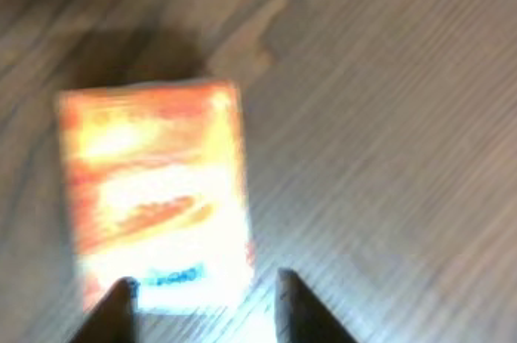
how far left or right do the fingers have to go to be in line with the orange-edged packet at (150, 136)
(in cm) 1.3 cm to the left, more or less.
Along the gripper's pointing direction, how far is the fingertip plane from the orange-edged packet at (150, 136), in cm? 4.8 cm in the pointing direction.
